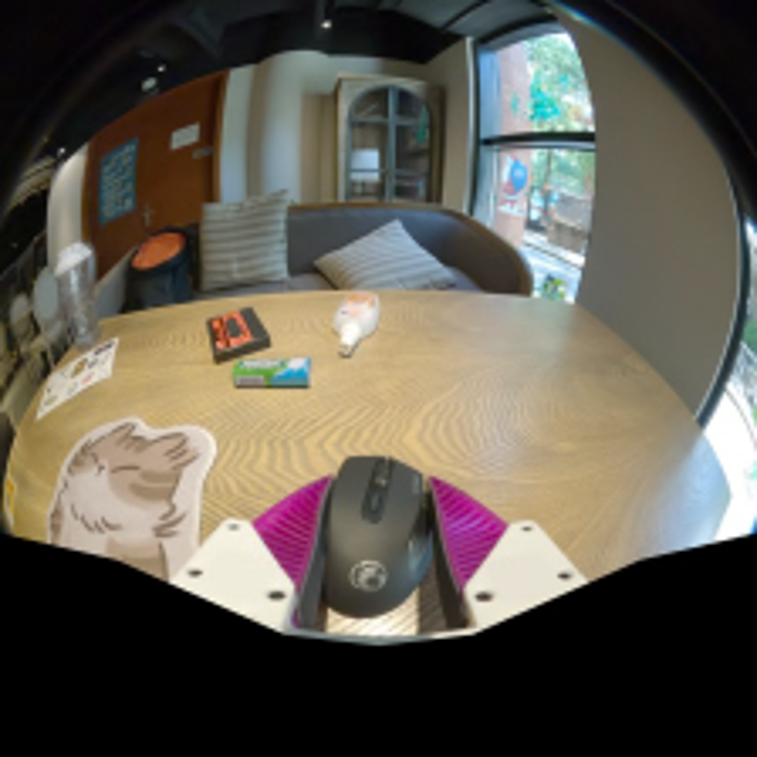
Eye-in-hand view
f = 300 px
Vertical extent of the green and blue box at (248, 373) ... 2 cm
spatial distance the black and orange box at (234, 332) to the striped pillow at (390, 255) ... 93 cm
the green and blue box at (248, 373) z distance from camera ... 29 cm
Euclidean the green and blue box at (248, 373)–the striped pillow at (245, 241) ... 110 cm
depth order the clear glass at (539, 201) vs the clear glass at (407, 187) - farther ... the clear glass at (407, 187)
